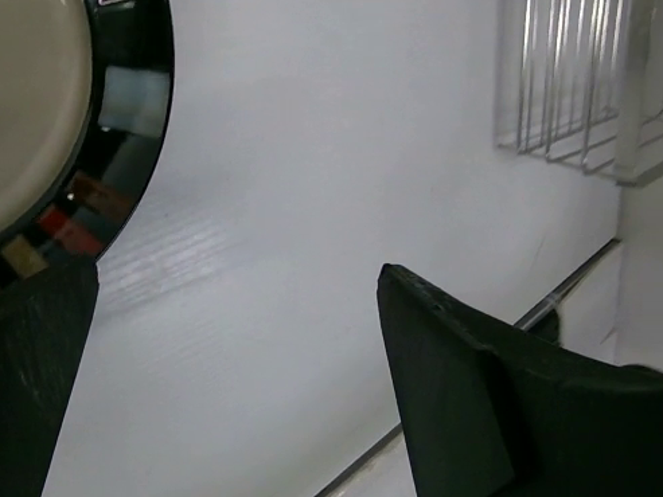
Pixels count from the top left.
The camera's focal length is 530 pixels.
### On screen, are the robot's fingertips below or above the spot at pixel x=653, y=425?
above

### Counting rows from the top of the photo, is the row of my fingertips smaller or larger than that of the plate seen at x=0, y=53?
larger

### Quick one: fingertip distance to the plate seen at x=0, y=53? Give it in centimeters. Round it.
13 centimetres

